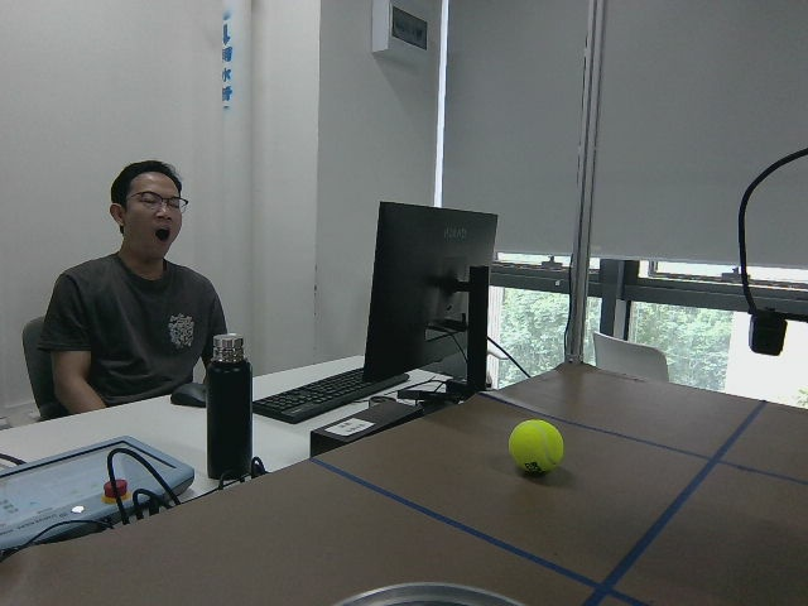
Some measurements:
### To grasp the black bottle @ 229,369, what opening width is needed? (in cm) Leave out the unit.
6.7

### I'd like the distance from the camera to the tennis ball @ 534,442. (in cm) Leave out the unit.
73.6

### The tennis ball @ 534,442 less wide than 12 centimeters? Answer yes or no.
Yes.

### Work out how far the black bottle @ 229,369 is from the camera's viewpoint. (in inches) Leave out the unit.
35.8

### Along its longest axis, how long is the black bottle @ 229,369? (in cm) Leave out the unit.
22.7

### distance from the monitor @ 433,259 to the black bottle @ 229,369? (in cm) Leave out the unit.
44.7

